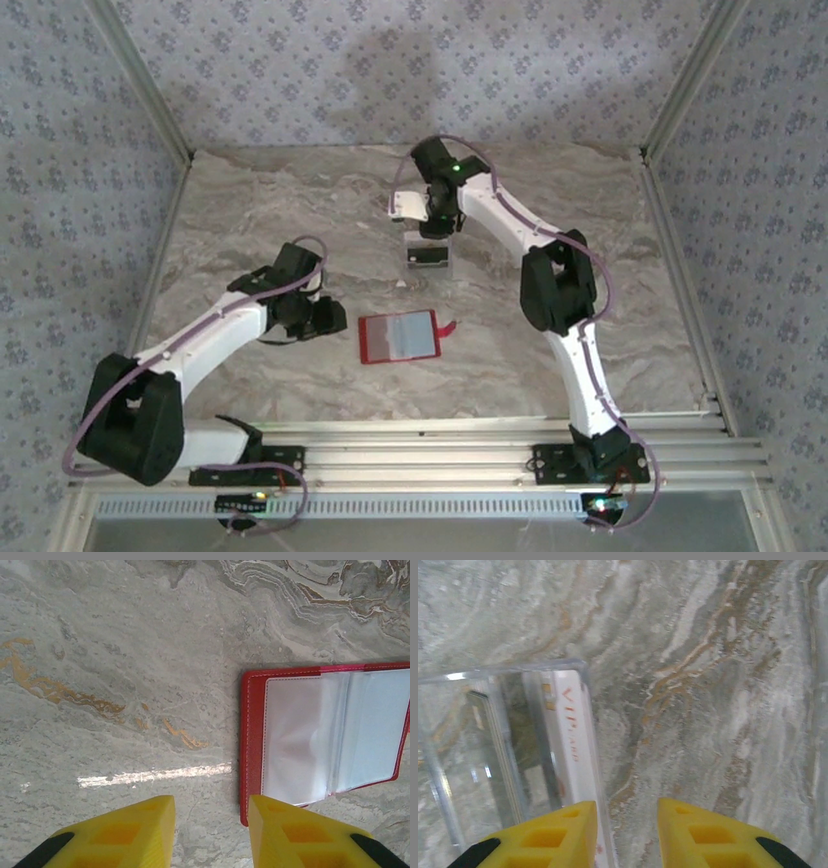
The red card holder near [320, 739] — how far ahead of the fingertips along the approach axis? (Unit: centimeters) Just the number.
8.4
